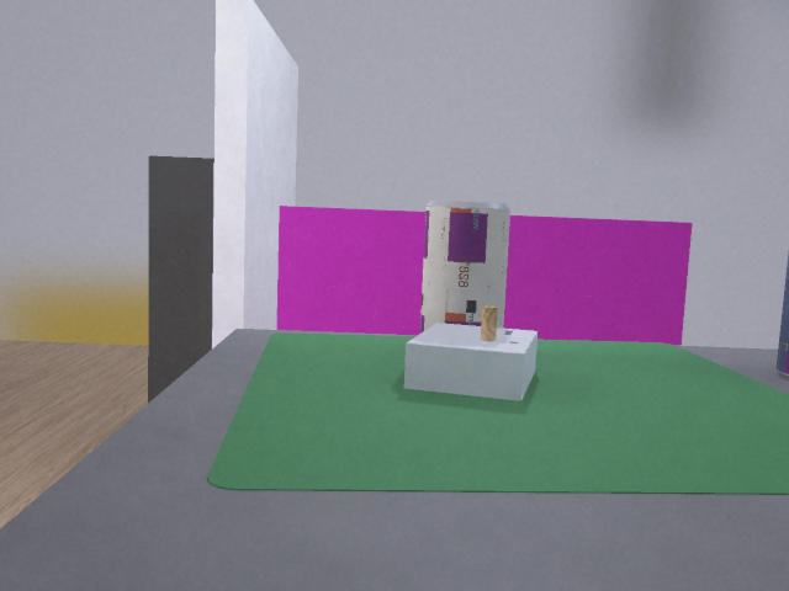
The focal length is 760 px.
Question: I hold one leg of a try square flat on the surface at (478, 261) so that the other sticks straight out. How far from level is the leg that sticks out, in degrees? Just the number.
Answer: 0

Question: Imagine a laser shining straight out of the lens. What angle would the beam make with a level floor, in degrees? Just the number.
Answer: 7

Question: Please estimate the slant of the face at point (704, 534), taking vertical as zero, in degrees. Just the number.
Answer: 90

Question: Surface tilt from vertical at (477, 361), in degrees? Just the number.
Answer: 0

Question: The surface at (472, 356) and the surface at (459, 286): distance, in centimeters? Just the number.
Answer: 11

